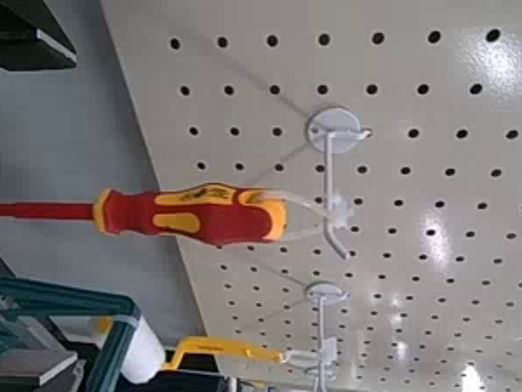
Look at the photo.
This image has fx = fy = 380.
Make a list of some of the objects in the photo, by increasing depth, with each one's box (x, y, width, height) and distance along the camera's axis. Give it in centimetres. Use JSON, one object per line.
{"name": "white metal hook", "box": [306, 108, 66, 152], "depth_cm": 24.0}
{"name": "yellow paint roller", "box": [90, 317, 228, 65], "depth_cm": 32.4}

